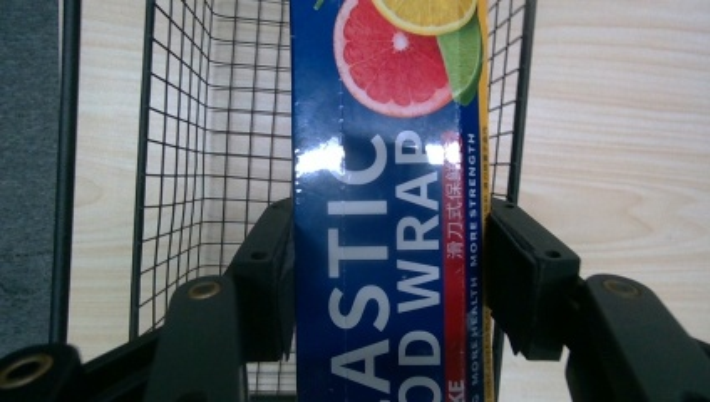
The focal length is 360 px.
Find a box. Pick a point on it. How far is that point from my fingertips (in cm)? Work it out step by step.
Where the fingertips would meet: pixel (386, 225), depth ≈ 11.4 cm
Box: pixel (391, 131), depth ≈ 8.4 cm
Ahead = object depth − fingertip depth = 8.4 − 11.4 = -3.0 cm
Right of the fingertips ≈ -0.1 cm
Down from the fingertips ≈ -2.4 cm
Distance = √(ahead² + right² + down²) = √((-3.0)² + (-0.1)² + (-2.4)²) = 3.8 cm
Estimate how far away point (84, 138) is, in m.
0.203
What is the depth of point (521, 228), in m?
0.082
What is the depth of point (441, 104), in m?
0.084
